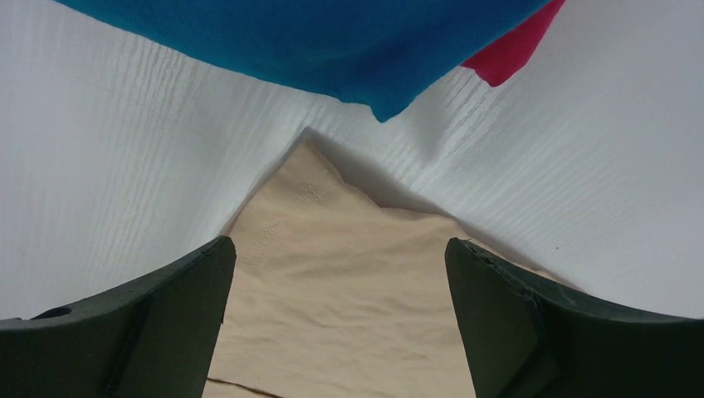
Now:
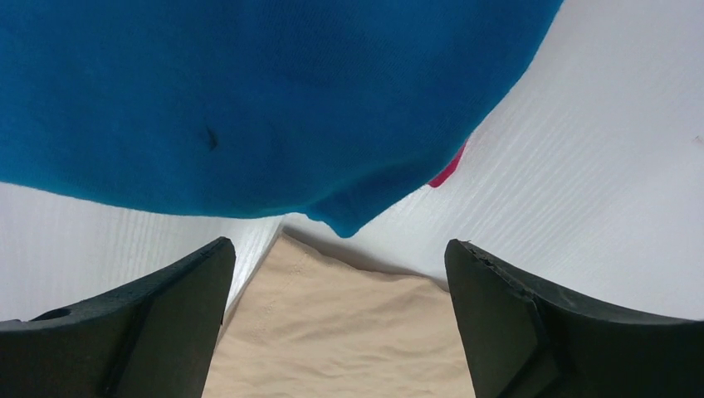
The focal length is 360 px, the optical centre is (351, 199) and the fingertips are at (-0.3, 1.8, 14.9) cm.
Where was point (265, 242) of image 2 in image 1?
[284, 148]
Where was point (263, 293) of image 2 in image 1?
[265, 212]
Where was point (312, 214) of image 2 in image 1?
[346, 89]
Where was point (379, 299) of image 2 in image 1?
[394, 238]
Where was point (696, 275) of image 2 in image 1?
out of view
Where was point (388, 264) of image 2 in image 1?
[412, 196]
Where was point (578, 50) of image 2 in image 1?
out of view
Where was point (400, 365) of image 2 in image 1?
[401, 322]
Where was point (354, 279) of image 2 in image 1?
[370, 212]
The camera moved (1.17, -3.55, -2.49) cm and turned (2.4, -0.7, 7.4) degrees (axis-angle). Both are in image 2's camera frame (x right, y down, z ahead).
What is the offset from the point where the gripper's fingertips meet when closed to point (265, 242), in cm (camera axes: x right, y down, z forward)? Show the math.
In image 1: (284, 148)
Lens distortion: small
With the camera's turn undone = (284, 148) rotated by (-2.4, 0.7, -7.4) degrees = (284, 172)
Shift in y = 172 - 242 = -70 px
Pixels from centre = 172 - 199 = -27 px
Depth = (focal length * move down - pixels from centre * move ahead) / shift = (360 * (-3.55) - (-27) * (-2.49)) / (-70) = (-1278 - 67.23) / (-70) = -1345.23 / (-70) = 19.2 cm
Right of the camera = (x - centre x) * depth / focal length = (265 - 351) * 19.2 / 360 = -4.6 cm
Down from the camera = (y - centre y) * depth / focal length = (242 - 199) * 19.2 / 360 = 2.3 cm
From the fingertips = (right, down, depth) - fingertips = (-4.6, 2.3, 19.2) - (-0.3, 1.8, 14.9) = (-4.3, 0.5, 4.3) cm
Between the fingers? no
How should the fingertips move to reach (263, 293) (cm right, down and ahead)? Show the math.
In image 1: (265, 212)
Lens distortion: small
With the camera's turn undone = (265, 212) rotated by (-2.4, 0.7, -7.4) degrees = (273, 238)
Shift in y = 238 - 293 = -55 px
Pixels from centre = 238 - 199 = 39 px
Depth = (focal length * move down - pixels from centre * move ahead) / shift = (360 * (-3.55) - 39 * (-2.49)) / (-55) = (-1278 - (-97.11)) / (-55) = -1180.89 / (-55) = 21.5 cm
Right of the camera = (x - centre x) * depth / focal length = (263 - 351) * 21.5 / 360 = -5.3 cm
Down from the camera = (y - centre y) * depth / focal length = (293 - 199) * 21.5 / 360 = 5.6 cm
From the fingertips = (right, down, depth) - fingertips = (-5.3, 5.6, 21.5) - (-0.3, 1.8, 14.9) = (-5.0, 3.8, 6.6) cm
Between the fingers? no
